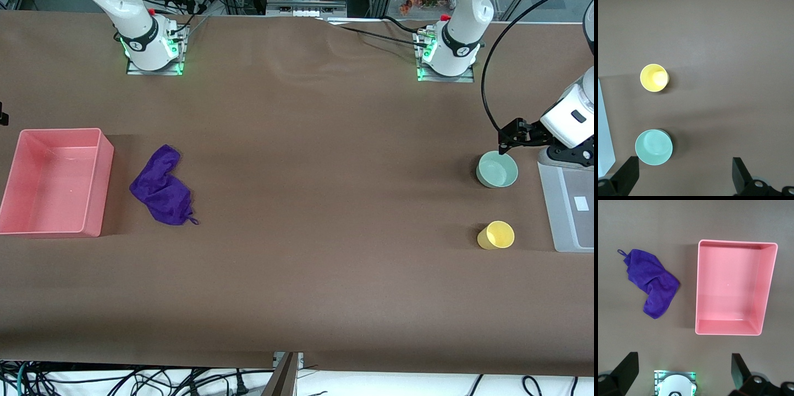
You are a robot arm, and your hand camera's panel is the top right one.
How much should the end effector move right or left, up or down, and forward or back to get to the cup located at [655, 78]?
[A] right 5 in / up 4 in / forward 14 in
[B] left 5 in / up 4 in / forward 14 in
[C] left 5 in / down 4 in / forward 14 in
[D] right 5 in / down 4 in / forward 14 in
Answer: [B] left 5 in / up 4 in / forward 14 in
Along the tool's pointing axis, how far past the tip is the bowl located at [654, 147]?
[A] 15 in
[B] 7 in
Answer: [A] 15 in
In which lateral direction, left or right, does the bowl located at [654, 147] sit relative to the gripper?
[A] left
[B] right
Answer: [A] left
